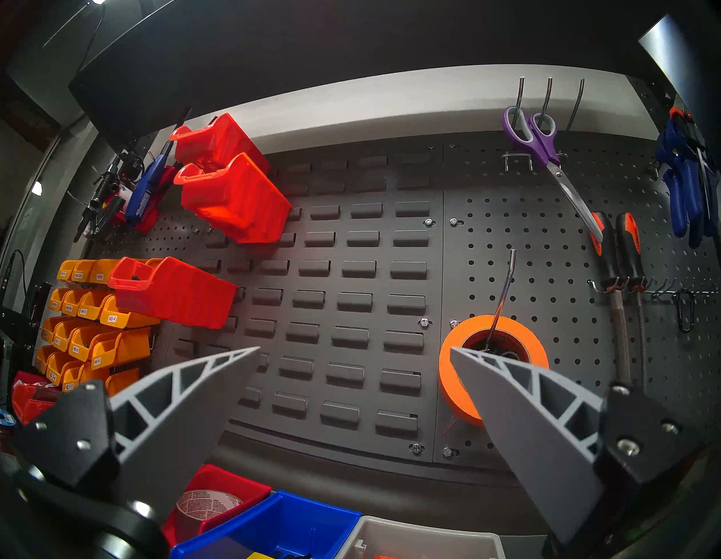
From the viewpoint of this photo, the point at (107, 212) is 439 millimeters away.
In camera coordinates, the point at (435, 45) has a depth of 468 millimeters.
Of the point at (428, 522) and the point at (194, 235), the more distant from the viewpoint is the point at (194, 235).
As the crow flies, the point at (367, 217) to the point at (194, 235) is 363 millimeters.
The picture puts the point at (367, 217) at a depth of 443 millimeters.
Measured from the camera, the point at (327, 63) is 529 millimeters away.
The distance from the camera to the point at (487, 468) is 288 millimeters.
